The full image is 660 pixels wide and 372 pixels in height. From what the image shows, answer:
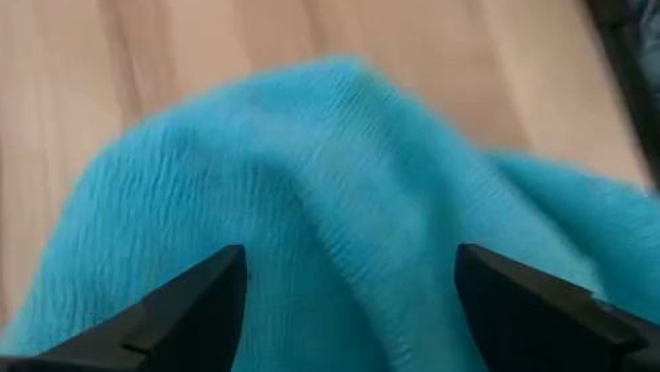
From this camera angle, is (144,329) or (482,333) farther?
(482,333)

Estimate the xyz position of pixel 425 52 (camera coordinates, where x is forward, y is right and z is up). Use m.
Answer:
(0.175, 0.038, 0.053)

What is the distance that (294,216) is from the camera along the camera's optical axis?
112mm

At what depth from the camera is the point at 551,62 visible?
0.185 metres

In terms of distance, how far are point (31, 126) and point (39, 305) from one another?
0.236 feet

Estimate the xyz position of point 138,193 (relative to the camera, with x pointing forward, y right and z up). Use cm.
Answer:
(10.4, -4.7, -0.2)

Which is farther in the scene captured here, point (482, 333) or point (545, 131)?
point (545, 131)

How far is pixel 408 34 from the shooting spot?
175 mm

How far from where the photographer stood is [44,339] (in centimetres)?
9.3

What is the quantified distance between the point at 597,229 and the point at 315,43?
0.369ft

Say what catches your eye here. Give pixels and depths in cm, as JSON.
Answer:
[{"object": "blue towel", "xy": [333, 205], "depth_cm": 11.1}]

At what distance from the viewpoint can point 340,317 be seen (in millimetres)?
114

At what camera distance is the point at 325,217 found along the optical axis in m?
0.111

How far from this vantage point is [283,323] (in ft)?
0.369

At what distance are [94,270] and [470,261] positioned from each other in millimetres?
87

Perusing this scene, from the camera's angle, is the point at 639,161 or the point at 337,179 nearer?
the point at 337,179

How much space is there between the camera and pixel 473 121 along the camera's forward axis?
0.173 meters

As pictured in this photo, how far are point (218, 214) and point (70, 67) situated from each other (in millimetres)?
86
